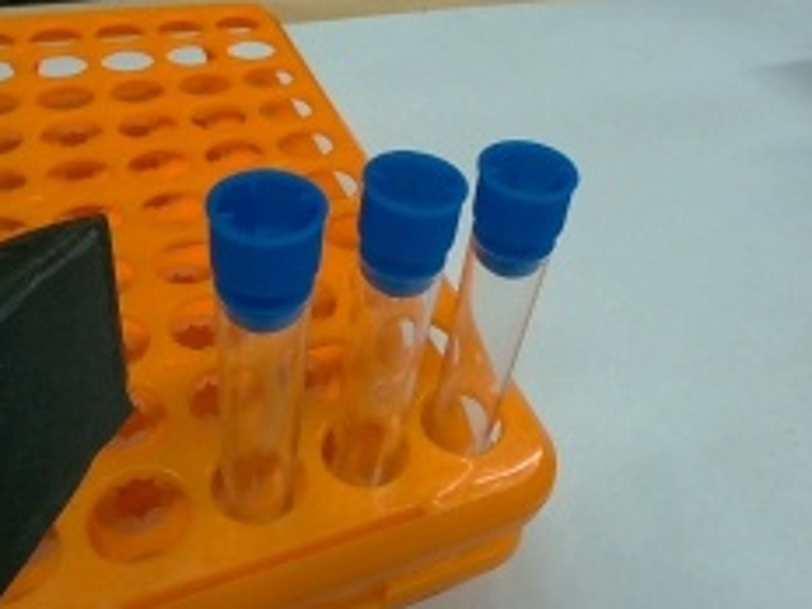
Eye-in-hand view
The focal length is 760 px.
the blue cap at (267, 208) tip-to-tip length: 23 millimeters
lens-to-orange rack at (96, 106) distance: 247 millimeters
the blue cap at (267, 208) est. width: 14 millimeters
the blue-capped tube at (526, 173) distance to camera: 127 millimeters
measured distance the blue-capped tube at (526, 173) to the orange rack at (96, 106): 175 millimeters
